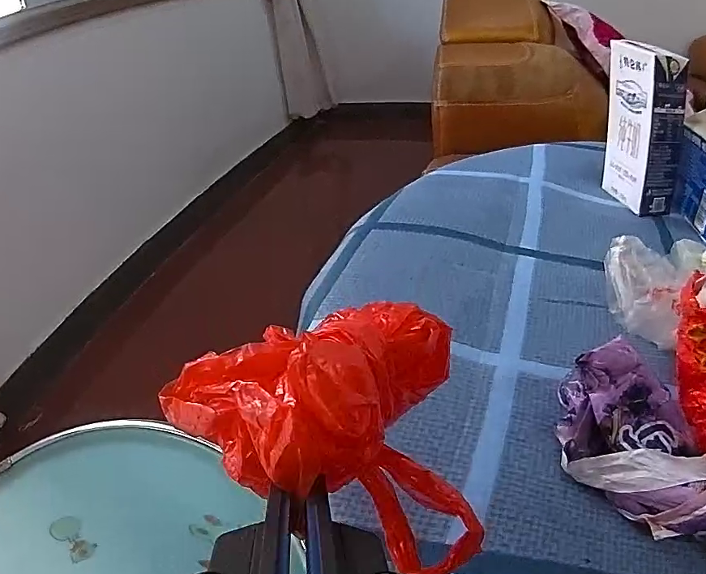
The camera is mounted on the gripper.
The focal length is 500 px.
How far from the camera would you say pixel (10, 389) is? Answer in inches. 39.9 in
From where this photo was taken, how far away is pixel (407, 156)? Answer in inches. 87.2 in
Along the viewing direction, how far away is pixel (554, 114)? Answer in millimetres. 1009 mm
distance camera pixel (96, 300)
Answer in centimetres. 131.7 cm
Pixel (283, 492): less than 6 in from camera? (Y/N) Y
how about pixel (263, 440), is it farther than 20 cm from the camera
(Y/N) N
